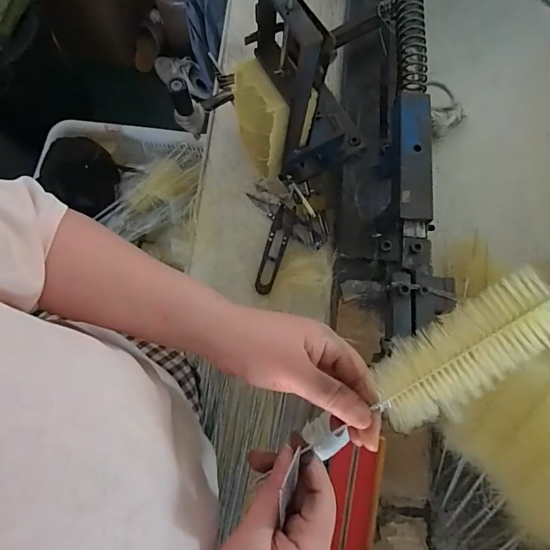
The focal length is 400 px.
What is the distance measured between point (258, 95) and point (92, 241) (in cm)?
17.7

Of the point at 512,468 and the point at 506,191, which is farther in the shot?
the point at 506,191

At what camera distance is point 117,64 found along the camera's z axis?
1418 mm

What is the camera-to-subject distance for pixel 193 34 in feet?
4.154

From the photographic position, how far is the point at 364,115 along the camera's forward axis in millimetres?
494

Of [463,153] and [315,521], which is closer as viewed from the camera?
[315,521]

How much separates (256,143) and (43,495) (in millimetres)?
308

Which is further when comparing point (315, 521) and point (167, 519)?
point (315, 521)

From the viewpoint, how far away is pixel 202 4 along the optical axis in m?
1.170

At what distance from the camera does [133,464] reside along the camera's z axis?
0.721 ft

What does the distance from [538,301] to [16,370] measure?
272 millimetres

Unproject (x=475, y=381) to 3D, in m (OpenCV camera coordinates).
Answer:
(0.116, 0.061, 0.234)

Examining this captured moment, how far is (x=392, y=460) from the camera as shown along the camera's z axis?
0.407 meters

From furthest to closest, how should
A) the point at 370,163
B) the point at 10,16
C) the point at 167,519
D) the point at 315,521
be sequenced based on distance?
1. the point at 10,16
2. the point at 370,163
3. the point at 315,521
4. the point at 167,519

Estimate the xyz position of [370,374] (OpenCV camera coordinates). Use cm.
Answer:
(6.2, 6.4, 26.4)

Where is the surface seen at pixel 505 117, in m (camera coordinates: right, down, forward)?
(0.323, -0.222, 0.541)

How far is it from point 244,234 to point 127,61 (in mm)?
1281

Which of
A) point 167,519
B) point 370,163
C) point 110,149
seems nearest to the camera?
point 167,519

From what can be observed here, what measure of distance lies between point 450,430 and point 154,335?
0.941 feet

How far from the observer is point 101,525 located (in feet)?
0.655

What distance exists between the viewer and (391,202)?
0.446m

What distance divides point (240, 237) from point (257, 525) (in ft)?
1.051

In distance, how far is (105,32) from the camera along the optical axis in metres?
1.312
